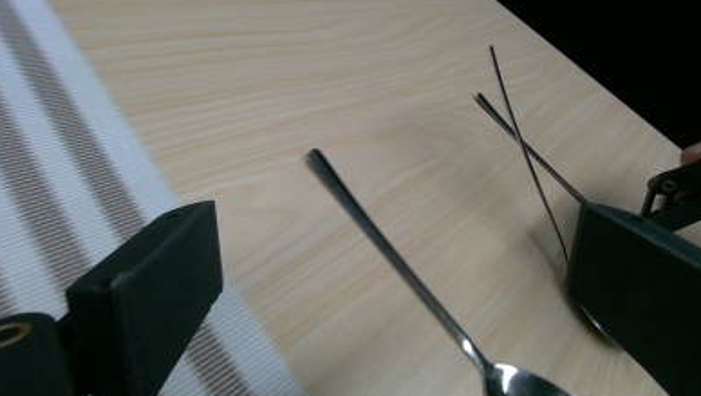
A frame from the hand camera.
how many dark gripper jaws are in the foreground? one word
Two
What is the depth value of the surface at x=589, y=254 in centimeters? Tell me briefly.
The camera is 9cm from the surface at x=589, y=254.
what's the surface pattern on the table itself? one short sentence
It has a light wood grain pattern.
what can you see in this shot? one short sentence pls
A metal spoon, other thin metal utensils, a striped cloth and dark gripper jaws on a wooden table.
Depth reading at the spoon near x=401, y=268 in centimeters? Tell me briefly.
It's 19cm away.
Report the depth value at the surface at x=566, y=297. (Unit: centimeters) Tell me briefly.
About 22cm.
